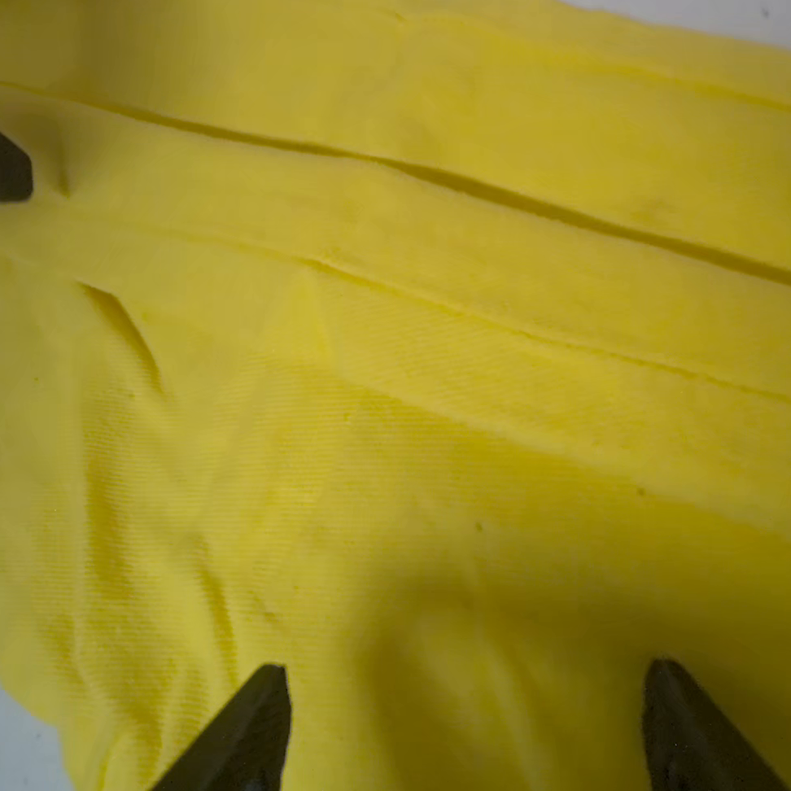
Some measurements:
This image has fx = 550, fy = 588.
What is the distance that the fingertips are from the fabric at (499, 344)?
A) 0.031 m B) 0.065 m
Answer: B)
